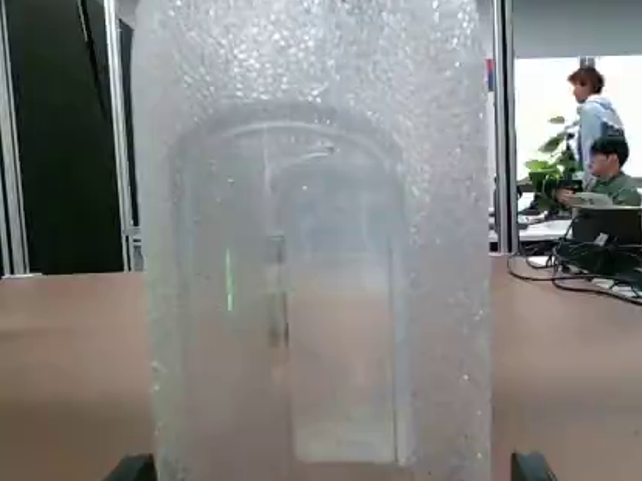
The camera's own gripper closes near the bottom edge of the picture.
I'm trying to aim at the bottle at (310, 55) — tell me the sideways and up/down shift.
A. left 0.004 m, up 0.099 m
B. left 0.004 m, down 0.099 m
A
